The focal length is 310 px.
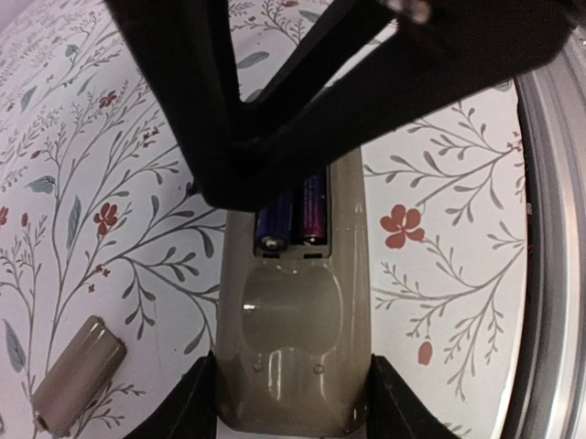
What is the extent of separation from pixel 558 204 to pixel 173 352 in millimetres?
184

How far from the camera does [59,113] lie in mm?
170

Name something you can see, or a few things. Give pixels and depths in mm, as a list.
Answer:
- beige remote control [293,320]: 85 mm
- metal rail [558,273]: 102 mm

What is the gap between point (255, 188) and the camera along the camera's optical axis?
0.232 ft

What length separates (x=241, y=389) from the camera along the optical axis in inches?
3.14

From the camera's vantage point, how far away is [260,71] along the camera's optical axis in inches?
6.30

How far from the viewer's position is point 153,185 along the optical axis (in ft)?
0.443

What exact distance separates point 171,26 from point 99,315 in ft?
0.403

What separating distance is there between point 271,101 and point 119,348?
0.107 m

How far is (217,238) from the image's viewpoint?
4.78 inches

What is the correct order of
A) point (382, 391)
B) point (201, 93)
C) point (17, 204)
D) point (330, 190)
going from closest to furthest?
point (201, 93), point (382, 391), point (330, 190), point (17, 204)

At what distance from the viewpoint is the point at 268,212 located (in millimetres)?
94

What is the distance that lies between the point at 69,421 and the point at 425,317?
14.7 cm

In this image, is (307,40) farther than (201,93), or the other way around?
(307,40)

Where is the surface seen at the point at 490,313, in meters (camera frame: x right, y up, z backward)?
(0.076, -0.037, -0.099)

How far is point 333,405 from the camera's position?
7.6cm

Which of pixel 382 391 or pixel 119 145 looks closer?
pixel 382 391

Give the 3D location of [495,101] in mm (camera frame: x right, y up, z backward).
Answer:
(114, 63, -140)
